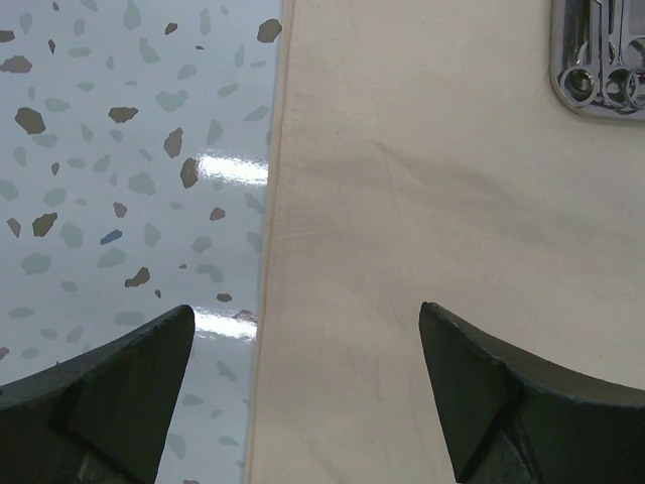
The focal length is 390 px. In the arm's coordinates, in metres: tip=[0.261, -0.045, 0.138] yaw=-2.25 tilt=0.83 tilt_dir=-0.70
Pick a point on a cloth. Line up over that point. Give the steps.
Cloth: at (435, 176)
Spot straight below the gripper: (311, 279)
Offset right in the image ≈ 0.087 m
Offset up in the image ≈ 0.071 m
Image right, in the arm's axes = (cos(yaw), sin(yaw)) = (cos(-2.25), sin(-2.25)) = (-0.628, -0.778)
Image up, in the arm's axes = (-sin(yaw), cos(yaw)) = (0.778, -0.628)
Move = offset right × image right + offset up × image up = 0.087 × (-0.628, -0.778) + 0.071 × (0.778, -0.628) = (0.001, -0.112) m
Goal = tip + move = (0.261, -0.045) + (0.001, -0.112) = (0.262, -0.157) m
Length of the move = √(0.001² + (-0.112)²) = 0.112 m
Lined up before the move (within 0.02 m)? 0.112 ≥ 0.02, so no
